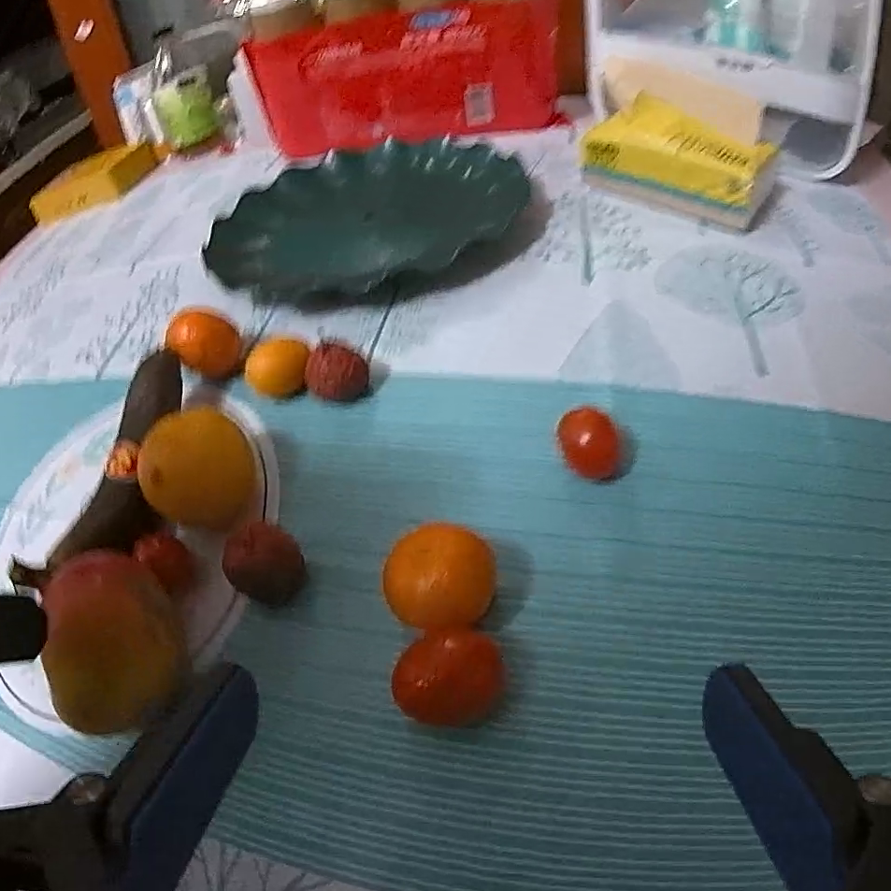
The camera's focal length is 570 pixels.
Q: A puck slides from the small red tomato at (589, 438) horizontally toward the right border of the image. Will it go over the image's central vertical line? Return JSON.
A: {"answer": "no"}
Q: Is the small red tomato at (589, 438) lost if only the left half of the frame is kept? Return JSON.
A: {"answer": "yes"}
